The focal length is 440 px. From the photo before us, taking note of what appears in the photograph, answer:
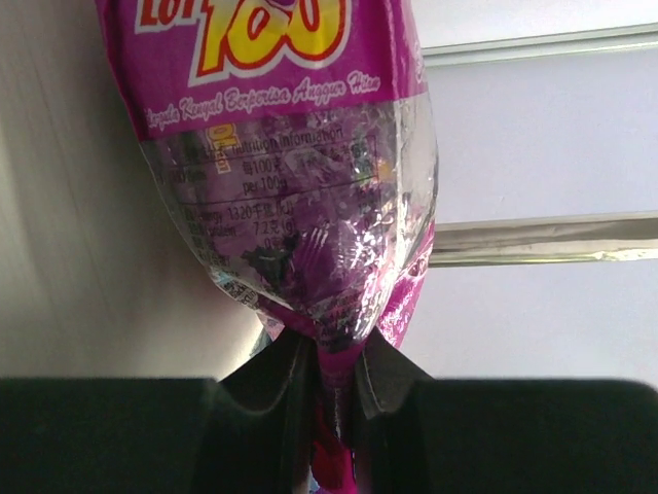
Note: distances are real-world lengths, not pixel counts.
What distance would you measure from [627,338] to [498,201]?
374mm

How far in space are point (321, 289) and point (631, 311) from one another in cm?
92.8

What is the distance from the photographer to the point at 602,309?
825mm

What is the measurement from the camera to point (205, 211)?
0.10 m

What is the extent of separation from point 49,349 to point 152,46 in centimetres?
6.5

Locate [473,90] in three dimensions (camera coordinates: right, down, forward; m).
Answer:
(0.253, -0.274, 0.767)

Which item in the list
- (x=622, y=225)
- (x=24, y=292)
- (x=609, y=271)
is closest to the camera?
(x=24, y=292)

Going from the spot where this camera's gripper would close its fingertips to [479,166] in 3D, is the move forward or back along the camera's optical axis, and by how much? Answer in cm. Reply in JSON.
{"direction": "forward", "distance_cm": 64.6}

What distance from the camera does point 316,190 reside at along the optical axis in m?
0.10

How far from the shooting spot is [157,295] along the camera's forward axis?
0.399ft

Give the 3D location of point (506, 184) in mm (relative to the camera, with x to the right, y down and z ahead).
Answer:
(324, -113, 797)

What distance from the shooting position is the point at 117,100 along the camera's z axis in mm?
110

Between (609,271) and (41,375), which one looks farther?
(609,271)

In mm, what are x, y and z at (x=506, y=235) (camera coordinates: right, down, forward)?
(97, -6, 238)

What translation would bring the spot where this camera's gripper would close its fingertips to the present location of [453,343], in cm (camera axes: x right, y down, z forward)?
(24.9, 17.2, 72.8)

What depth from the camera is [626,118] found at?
74.6 cm

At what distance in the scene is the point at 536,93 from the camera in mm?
756

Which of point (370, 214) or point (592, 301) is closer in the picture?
point (370, 214)

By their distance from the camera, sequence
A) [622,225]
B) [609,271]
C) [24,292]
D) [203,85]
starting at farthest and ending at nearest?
[609,271]
[622,225]
[203,85]
[24,292]

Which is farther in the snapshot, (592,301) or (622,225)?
(592,301)

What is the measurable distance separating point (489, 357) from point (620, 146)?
456mm

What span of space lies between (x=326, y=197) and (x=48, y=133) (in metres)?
0.06

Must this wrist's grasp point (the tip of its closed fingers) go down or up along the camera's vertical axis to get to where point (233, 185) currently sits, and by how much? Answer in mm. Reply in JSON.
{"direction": "up", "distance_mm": 34}

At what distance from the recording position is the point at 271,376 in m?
0.08

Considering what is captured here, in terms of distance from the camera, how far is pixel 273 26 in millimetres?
94

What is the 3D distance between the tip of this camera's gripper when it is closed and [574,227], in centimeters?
16.0
